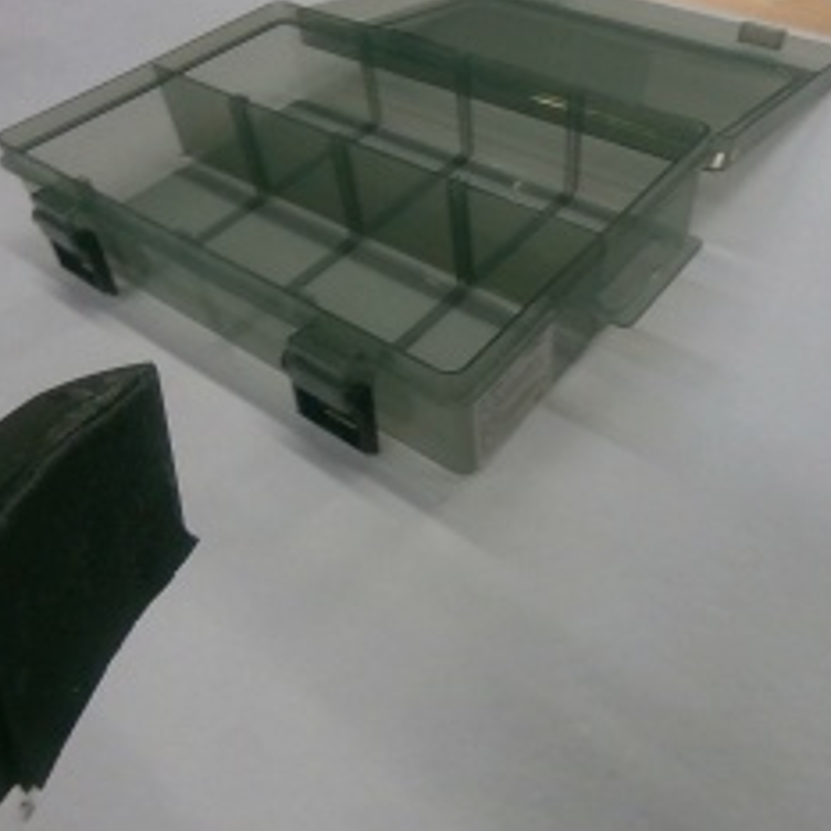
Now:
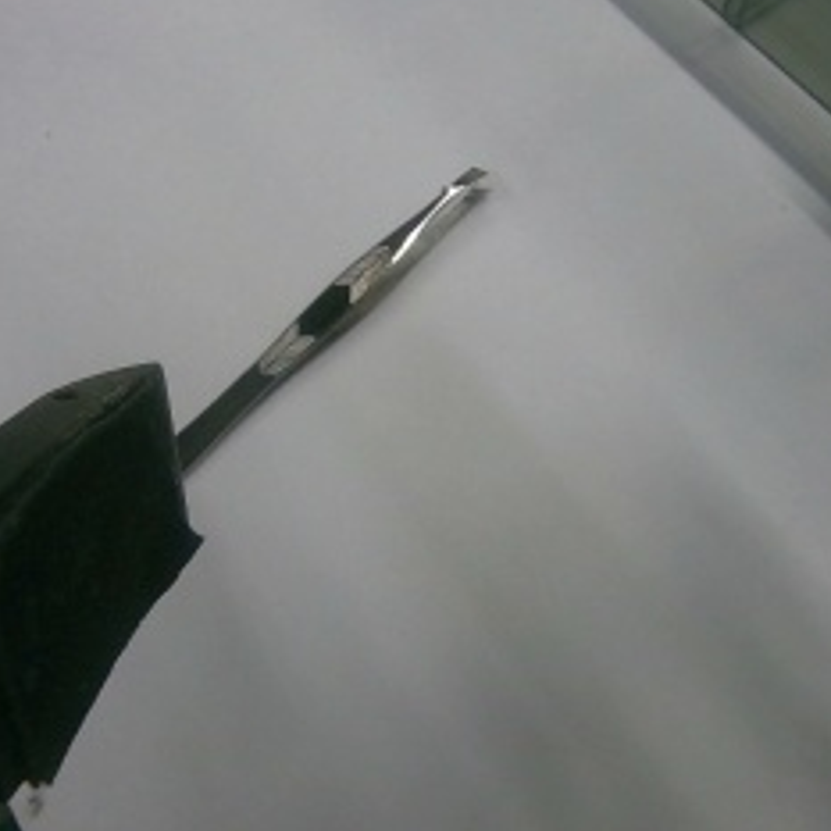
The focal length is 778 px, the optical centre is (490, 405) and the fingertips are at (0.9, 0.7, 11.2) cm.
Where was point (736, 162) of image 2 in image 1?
[224, 415]
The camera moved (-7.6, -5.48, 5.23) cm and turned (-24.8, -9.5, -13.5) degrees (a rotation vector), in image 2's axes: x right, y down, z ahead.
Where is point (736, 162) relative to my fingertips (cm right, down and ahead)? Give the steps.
Match in image 1: (224, 415)
Lens distortion: small
With the camera's turn undone = (224, 415) rotated by (24.8, 9.5, 13.5) degrees = (389, 13)
Disparity in x = 389 − 736 = -347 px
Pixels from centre = 389 − 490 = -101 px
Depth = (focal length × move right − pixels from centre × move ahead) ÷ disparity = (778 × (-7.6) − (-101) × 5.23) ÷ (-347) = (-5912.8 − (-528.23)) ÷ (-347) = -5384.57 ÷ (-347) = 15.5 cm
Right of the camera = (x − centre x) × depth ÷ focal length = (736 − 490) × 15.5 ÷ 778 = 4.9 cm
Down from the camera = (y − centre y) × depth ÷ focal length = (162 − 405) × 15.5 ÷ 778 = -4.8 cm
From the fingertips = (right, down, depth) − fingertips = (4.9, -4.8, 15.5) − (0.9, 0.7, 11.2) = (4.0, -5.5, 4.3) cm
If I closed now, would that point be between the fingertips? no
